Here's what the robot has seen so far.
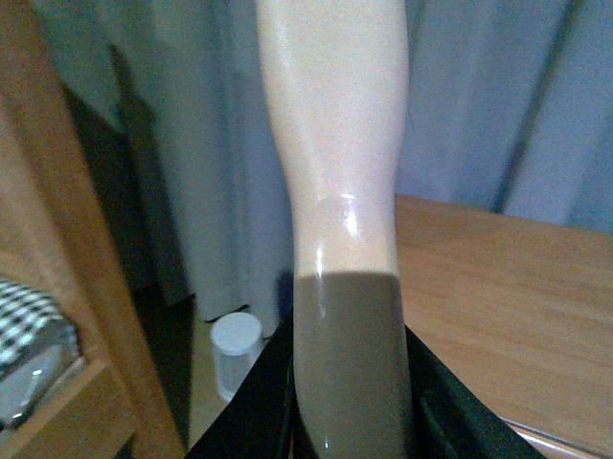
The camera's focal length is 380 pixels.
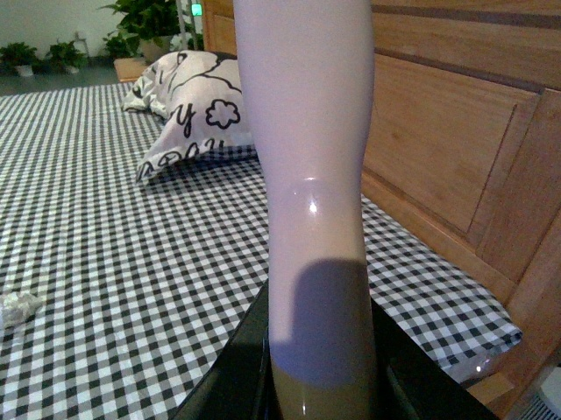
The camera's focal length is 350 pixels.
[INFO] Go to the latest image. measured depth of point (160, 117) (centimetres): 101
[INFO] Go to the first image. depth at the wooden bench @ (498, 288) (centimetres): 51
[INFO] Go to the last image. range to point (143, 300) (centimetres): 44
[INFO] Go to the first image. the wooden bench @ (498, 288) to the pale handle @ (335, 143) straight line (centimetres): 50
